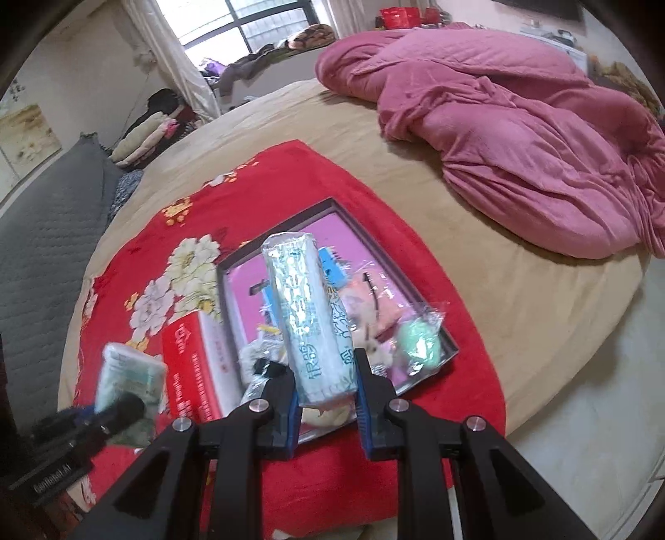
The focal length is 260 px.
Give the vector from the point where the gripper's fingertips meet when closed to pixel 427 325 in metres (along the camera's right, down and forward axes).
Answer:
(0.093, -0.002, 0.103)

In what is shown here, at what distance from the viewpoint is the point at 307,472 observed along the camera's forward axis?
0.22 meters

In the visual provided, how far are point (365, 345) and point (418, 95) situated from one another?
46.5 cm

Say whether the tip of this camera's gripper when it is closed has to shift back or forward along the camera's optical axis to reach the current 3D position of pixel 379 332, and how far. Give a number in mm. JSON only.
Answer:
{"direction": "forward", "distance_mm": 134}

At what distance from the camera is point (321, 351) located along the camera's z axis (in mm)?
91

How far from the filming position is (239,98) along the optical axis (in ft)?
6.58

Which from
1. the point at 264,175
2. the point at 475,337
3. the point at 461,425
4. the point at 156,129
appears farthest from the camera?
the point at 156,129

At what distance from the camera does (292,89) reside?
3.782 feet

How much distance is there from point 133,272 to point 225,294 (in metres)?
0.41

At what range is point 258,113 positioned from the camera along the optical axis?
3.339 ft

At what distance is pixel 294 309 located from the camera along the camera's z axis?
98mm

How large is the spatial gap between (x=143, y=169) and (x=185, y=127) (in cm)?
45.4

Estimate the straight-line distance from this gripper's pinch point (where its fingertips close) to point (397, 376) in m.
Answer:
0.13

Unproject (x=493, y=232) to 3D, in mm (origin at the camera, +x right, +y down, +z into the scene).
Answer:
(240, -85, 313)

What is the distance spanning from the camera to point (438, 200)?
0.38m

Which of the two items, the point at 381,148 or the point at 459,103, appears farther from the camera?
the point at 381,148

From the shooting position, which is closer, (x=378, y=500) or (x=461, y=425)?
(x=461, y=425)

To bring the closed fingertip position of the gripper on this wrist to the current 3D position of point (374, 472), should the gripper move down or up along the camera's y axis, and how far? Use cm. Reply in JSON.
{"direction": "down", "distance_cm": 14.4}

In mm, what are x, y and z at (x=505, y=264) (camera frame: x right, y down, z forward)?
(237, -35, 284)

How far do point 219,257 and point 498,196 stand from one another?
1.569 ft

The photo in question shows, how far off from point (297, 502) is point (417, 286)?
285mm

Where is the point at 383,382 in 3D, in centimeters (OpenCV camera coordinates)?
(2.0, 3.5, 9.0)

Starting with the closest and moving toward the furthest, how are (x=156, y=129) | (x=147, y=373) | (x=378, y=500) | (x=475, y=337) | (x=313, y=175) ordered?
(x=147, y=373)
(x=378, y=500)
(x=475, y=337)
(x=313, y=175)
(x=156, y=129)

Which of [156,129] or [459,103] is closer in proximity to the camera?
[459,103]

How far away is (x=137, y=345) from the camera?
397 mm

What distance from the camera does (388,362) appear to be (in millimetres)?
235

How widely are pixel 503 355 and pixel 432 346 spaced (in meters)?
0.11
